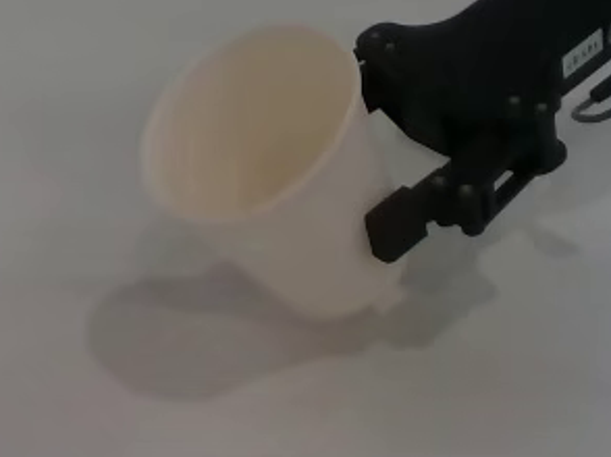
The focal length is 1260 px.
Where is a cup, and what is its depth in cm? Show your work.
Pixel: (248, 165)
Opposite edges: (225, 45), (311, 316)
Size in the image = √((311 − 225)² + (316 − 45)²) = 284 px
True size ≈ 9.7 cm
Distance = focal length × true size ÷ size in the image = 1260 × 9.7 ÷ 284 = 43.0 cm
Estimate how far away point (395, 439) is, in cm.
39.2
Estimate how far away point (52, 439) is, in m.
0.387
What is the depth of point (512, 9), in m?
0.422
